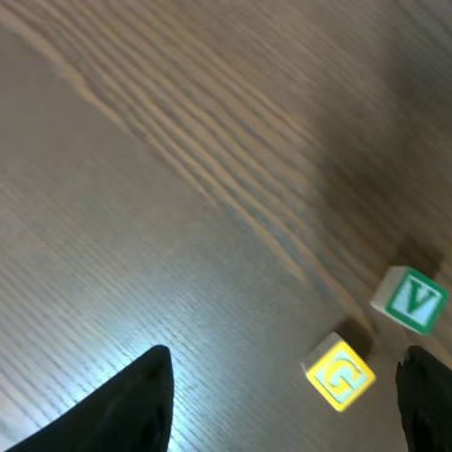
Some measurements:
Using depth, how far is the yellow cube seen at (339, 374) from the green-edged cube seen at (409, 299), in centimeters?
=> 6
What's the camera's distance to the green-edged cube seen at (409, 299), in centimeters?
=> 24
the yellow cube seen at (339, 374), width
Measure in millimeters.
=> 36
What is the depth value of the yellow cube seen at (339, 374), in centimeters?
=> 23
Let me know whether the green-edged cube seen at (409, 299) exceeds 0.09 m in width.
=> No
